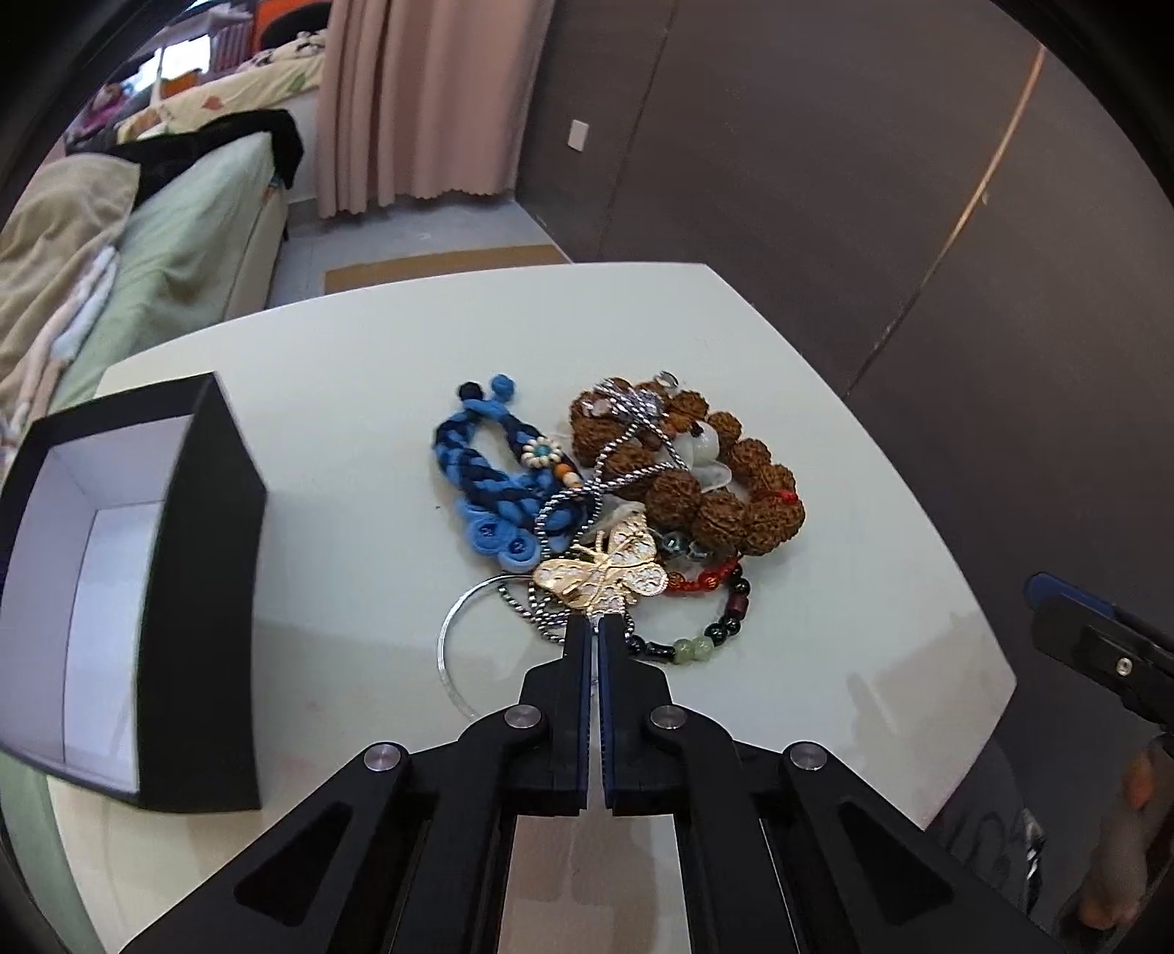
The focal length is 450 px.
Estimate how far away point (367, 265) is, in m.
0.99
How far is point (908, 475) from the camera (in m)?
0.51
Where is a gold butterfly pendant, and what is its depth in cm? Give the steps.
Pixel: (625, 571)
Edges: (559, 598), (655, 549)
Apparent size = √((655 − 559)² + (598 − 549)²) = 108 px
Real size ≈ 3.5 cm
Distance = focal length × real size / apparent size = 450 × 3.5 / 108 = 14.6 cm
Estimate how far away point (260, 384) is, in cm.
16.5
